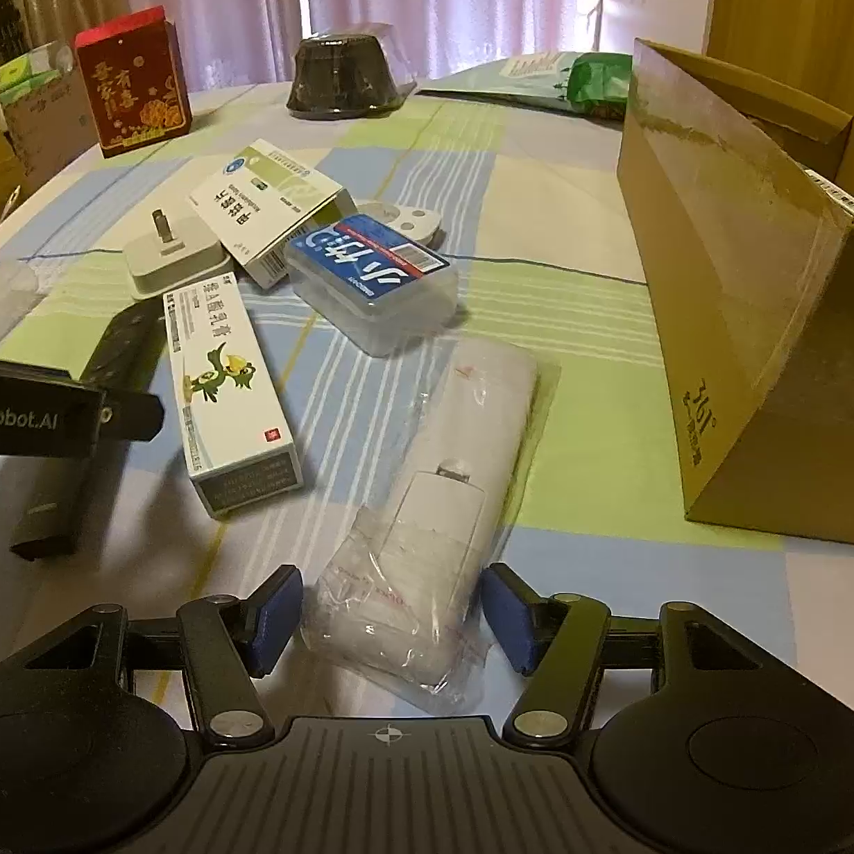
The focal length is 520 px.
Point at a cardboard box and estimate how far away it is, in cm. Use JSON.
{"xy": [241, 454], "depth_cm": 17.2}
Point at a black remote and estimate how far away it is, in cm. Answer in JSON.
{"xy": [48, 532], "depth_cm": 16.2}
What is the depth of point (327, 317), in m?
0.25
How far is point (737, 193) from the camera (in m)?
0.13
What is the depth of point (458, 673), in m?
0.14
